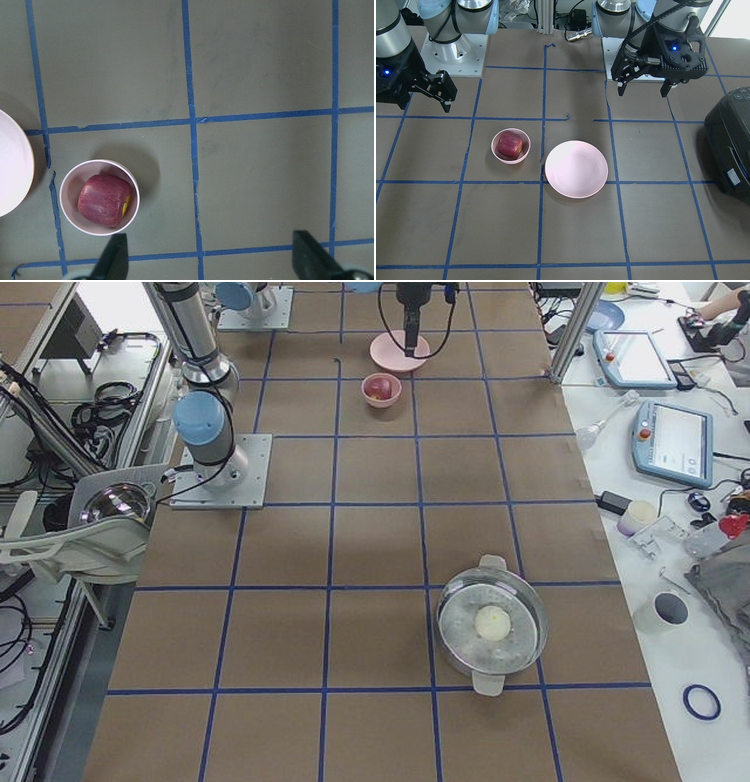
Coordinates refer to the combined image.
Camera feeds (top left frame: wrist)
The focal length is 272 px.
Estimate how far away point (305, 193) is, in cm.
46.8
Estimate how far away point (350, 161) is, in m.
0.462
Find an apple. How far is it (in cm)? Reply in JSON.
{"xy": [105, 200], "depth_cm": 39.0}
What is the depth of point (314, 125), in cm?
45.1
